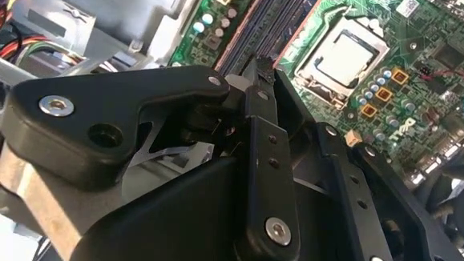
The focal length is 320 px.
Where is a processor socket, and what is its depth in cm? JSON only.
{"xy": [344, 55], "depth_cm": 24.8}
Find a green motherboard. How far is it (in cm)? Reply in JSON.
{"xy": [441, 59], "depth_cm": 24.5}
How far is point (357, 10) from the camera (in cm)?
23.7
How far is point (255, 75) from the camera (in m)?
0.135
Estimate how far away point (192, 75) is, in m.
0.105
